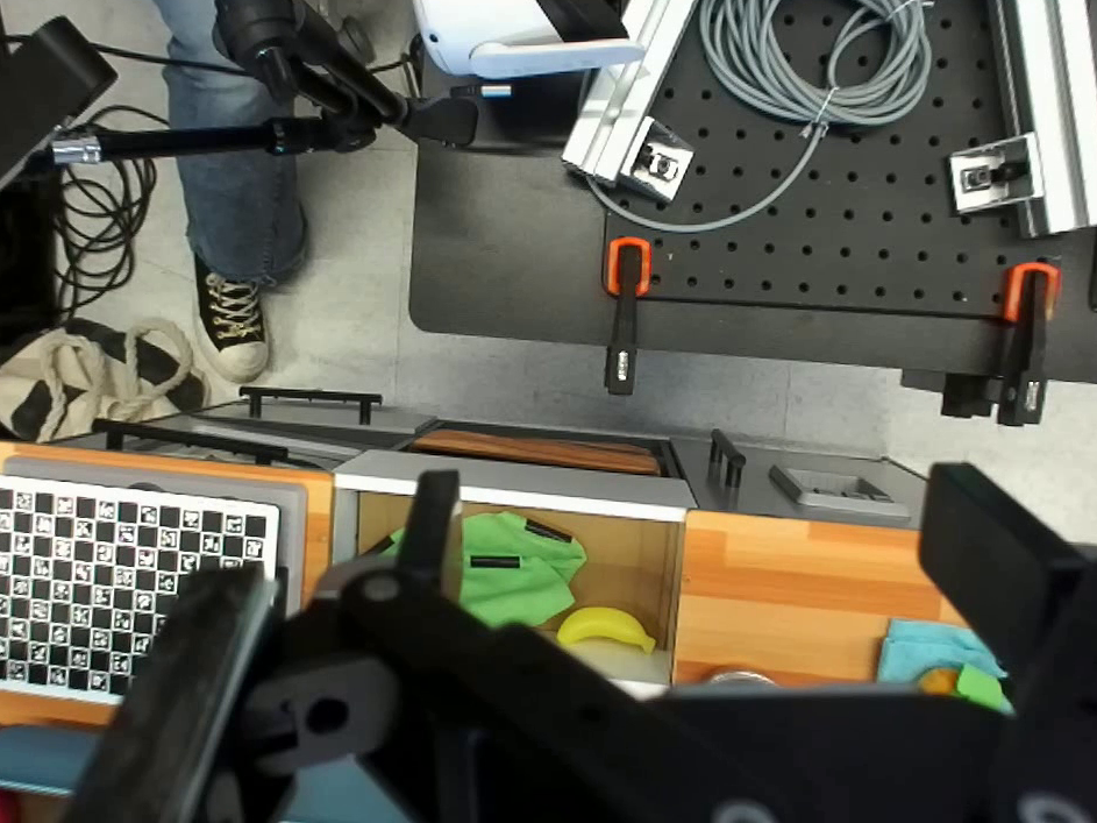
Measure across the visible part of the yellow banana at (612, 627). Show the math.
Actual span ≈ 8.5 cm
Edges: (562, 622), (646, 632)
Span in the image = sqrt((646 - 562)^2 + (632 - 622)^2) = 85 px
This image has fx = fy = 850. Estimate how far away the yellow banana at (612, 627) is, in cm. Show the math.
Distance = focal length * actual span / span in the image = 850 * 8.5 / 85 = 85.0 cm
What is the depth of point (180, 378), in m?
1.434
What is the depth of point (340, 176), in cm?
135.6
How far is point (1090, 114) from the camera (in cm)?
52.0
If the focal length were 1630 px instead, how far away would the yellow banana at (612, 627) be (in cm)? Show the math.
Distance = focal length * actual span / span in the image = 1630 * 8.5 / 85 = 163.0 cm
